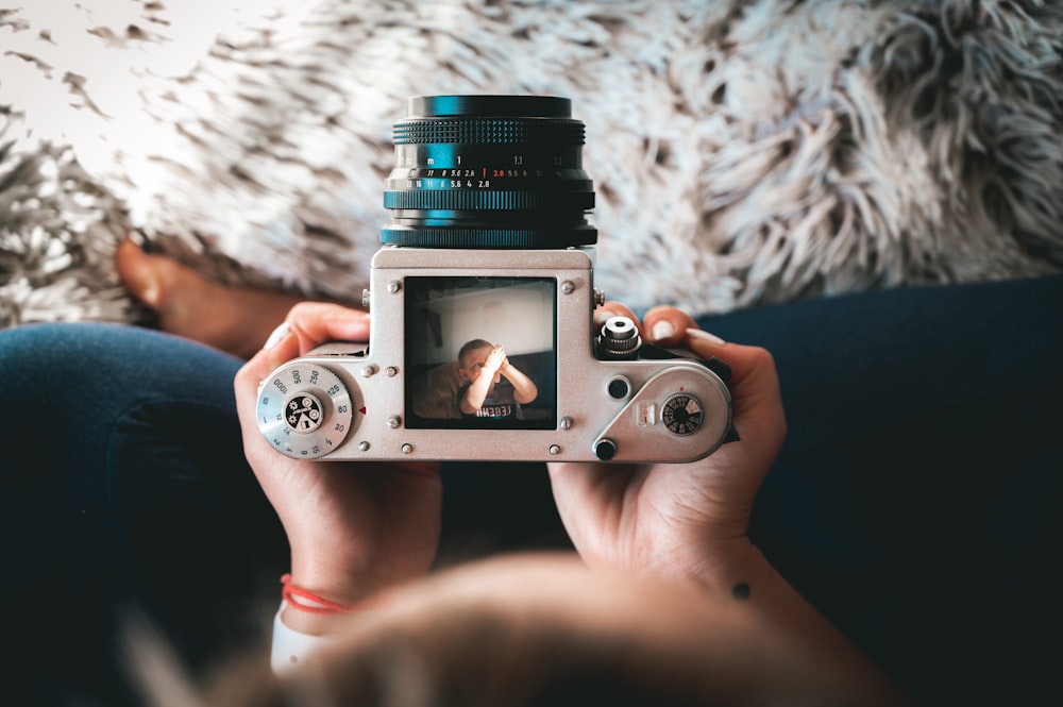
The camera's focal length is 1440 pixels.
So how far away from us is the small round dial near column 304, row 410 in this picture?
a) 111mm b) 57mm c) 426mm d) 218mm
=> c
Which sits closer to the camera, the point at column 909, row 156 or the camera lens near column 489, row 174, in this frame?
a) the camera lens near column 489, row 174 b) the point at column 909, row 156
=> a
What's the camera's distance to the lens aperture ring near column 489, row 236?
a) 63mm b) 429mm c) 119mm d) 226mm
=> b
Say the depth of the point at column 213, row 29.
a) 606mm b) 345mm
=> a
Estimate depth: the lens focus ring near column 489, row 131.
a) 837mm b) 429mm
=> b
